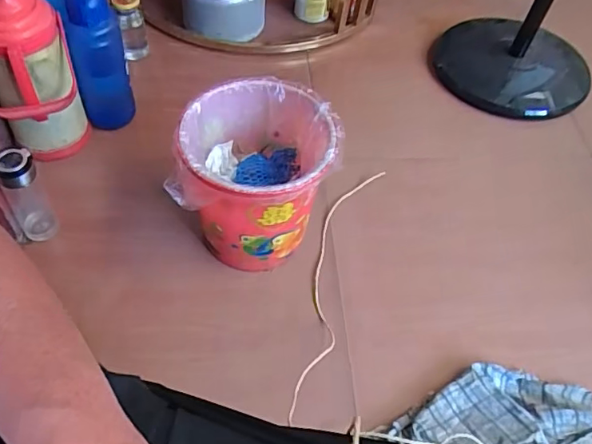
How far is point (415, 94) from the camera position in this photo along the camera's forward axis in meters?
1.33

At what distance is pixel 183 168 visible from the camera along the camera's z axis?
2.572ft

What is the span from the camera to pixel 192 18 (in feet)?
4.34

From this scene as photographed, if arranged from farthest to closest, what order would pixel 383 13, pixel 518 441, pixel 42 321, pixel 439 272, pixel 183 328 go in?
pixel 383 13
pixel 439 272
pixel 183 328
pixel 518 441
pixel 42 321

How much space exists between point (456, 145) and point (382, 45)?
0.37 m

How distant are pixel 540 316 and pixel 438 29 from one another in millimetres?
815

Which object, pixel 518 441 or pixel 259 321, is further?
pixel 259 321

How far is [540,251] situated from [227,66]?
80.1 centimetres

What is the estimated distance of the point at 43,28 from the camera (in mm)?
884

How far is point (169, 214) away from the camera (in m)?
1.02

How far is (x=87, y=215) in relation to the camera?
1005 mm

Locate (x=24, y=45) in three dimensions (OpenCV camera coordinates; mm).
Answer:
(-456, -296, 858)

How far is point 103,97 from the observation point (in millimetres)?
1075

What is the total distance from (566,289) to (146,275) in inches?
29.78

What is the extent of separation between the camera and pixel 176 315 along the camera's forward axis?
0.91 meters

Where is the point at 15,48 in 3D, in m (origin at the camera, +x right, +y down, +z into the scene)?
(-0.468, -0.289, 0.851)

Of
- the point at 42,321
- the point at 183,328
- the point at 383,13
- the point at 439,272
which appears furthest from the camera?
the point at 383,13

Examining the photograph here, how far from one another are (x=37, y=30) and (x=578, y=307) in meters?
1.05

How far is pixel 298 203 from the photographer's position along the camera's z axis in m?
0.82

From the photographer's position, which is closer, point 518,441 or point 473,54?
point 518,441

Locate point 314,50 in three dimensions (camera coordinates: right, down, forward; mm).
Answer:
(41, -435, 1370)

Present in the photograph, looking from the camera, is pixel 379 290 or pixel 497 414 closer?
pixel 497 414

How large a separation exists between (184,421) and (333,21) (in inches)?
49.06
